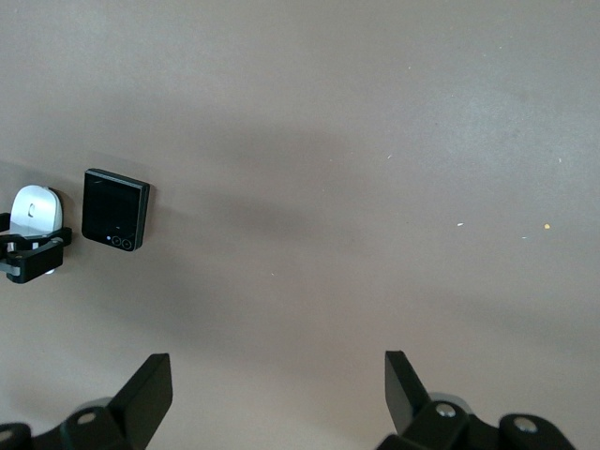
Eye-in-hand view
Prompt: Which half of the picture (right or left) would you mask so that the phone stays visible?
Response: right

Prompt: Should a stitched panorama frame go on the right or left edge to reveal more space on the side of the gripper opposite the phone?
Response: right

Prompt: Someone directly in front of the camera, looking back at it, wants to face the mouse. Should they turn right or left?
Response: right

